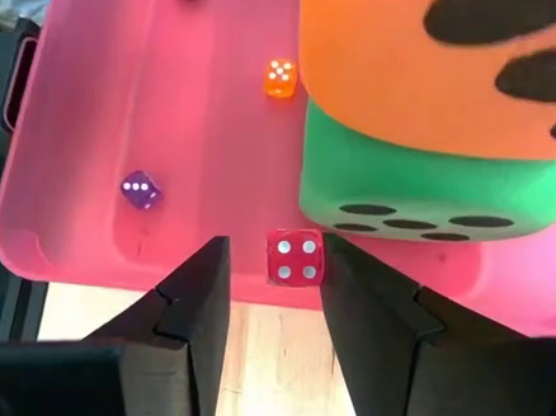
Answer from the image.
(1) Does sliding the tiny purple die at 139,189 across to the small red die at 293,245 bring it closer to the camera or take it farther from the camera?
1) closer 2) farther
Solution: 1
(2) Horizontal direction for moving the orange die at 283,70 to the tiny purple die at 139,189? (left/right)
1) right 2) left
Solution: 2
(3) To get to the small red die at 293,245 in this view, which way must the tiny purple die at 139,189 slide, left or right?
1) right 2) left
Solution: 1
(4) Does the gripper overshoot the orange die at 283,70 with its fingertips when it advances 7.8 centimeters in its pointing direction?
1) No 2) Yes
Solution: 1
